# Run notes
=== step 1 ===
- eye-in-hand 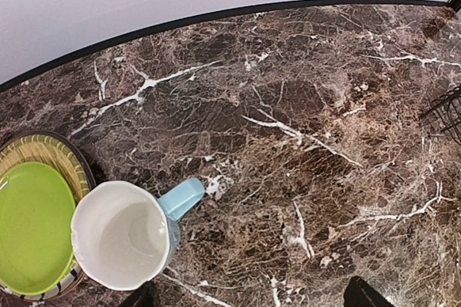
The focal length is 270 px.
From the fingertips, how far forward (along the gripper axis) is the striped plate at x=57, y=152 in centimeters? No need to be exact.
17
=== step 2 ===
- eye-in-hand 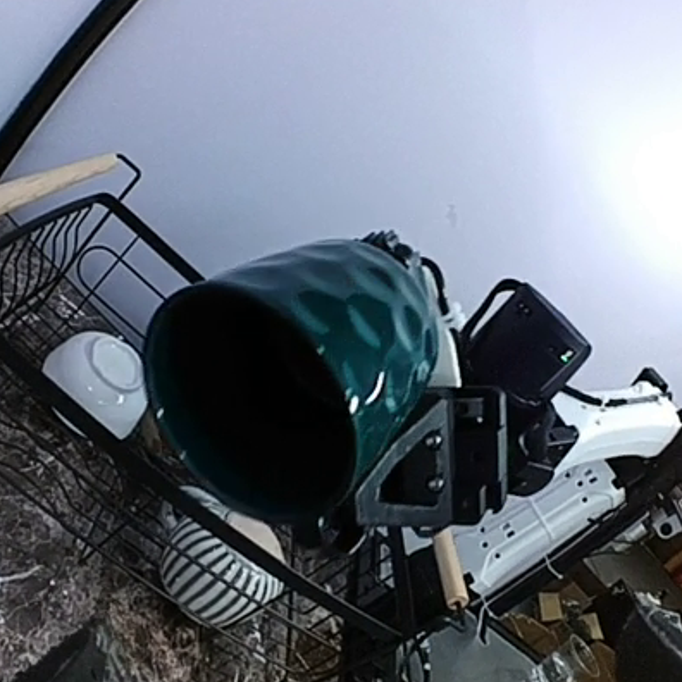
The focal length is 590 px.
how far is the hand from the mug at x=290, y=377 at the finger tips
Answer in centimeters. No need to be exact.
16
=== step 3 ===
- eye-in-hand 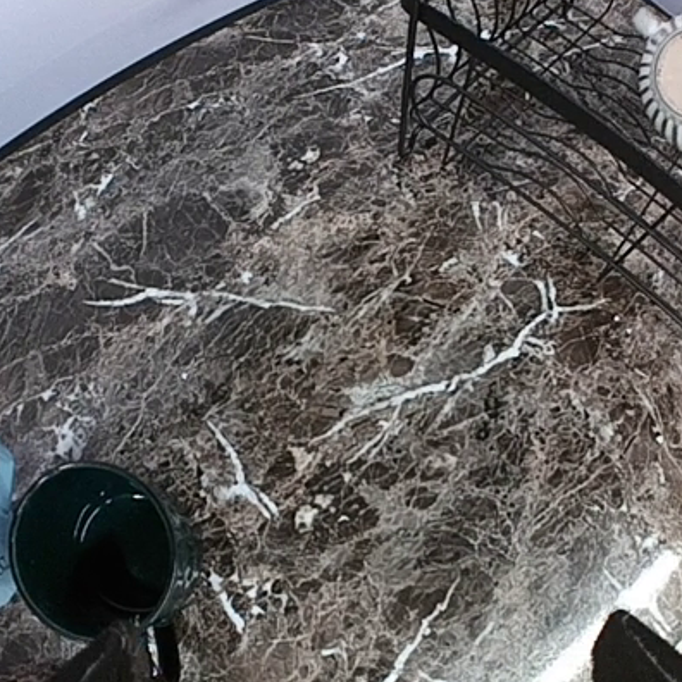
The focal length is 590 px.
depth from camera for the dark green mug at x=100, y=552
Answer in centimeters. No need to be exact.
32
